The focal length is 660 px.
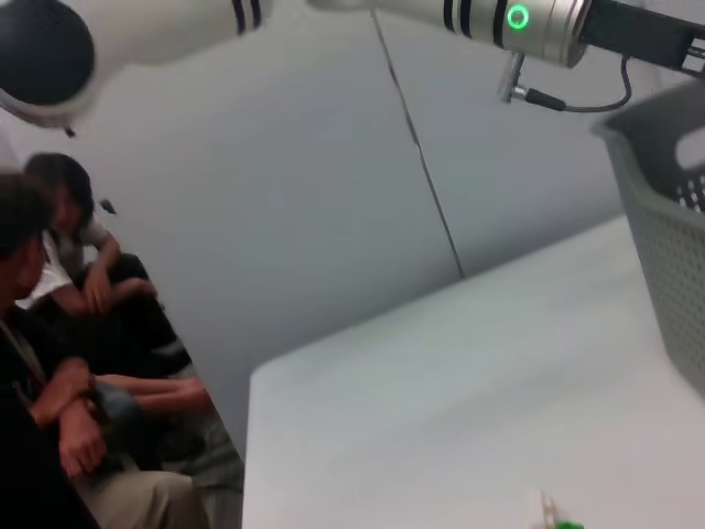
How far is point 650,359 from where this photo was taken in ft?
1.786

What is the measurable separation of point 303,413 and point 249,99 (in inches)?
15.72

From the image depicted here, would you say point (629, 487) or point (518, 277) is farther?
point (518, 277)

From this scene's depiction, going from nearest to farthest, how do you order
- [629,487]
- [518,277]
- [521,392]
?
[629,487] → [521,392] → [518,277]

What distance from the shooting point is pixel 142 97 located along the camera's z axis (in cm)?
83.3

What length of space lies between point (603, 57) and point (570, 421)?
1.639 feet

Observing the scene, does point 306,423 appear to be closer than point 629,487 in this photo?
No

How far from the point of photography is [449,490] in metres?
0.489

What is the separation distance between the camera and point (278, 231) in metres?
0.890

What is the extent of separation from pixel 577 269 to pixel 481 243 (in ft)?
0.571

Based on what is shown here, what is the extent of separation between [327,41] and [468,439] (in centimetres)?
51.1

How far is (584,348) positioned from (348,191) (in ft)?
1.281

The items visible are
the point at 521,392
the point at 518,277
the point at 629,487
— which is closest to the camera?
the point at 629,487

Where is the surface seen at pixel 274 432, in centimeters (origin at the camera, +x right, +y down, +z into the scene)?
(-8.4, 16.4, 66.3)

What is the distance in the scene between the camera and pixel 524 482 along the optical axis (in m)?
0.469

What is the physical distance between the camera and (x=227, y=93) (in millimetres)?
832

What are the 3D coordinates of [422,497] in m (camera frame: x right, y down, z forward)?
(0.046, 0.170, 0.493)

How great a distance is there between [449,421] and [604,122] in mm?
269

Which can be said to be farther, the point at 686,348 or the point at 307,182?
the point at 307,182

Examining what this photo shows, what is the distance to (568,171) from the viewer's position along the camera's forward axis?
0.865 metres

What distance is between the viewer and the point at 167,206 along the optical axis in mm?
879

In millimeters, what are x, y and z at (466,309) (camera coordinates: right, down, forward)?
(122, 48, 755)

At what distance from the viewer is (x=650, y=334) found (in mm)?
577
